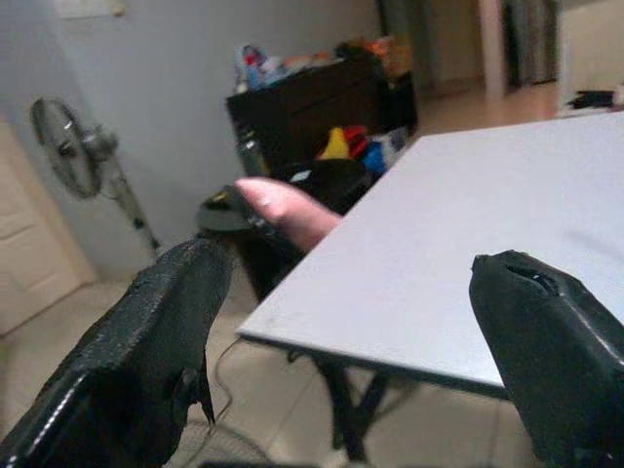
Q1. For this image, is the surface at 283,318 less than 800 millimetres away from the camera? (Y/N)
A1. Y.

Q2. Tell me the distance from the viewpoint to the surface at 101,321. Answer in mm. Roughly is fine. Tell me briefly.
A2. About 66 millimetres.

Q3. How far would I have to move to get from the surface at 287,211 to the surface at 353,294 in a straight line? Answer in mm. Roughly is fine. Tell me briefly.
A3. Around 488 millimetres.

Q4. Would you say the surface at 321,309 or the surface at 391,188 is farther from the camera? Tell me briefly.
A4. Looks like the surface at 391,188.

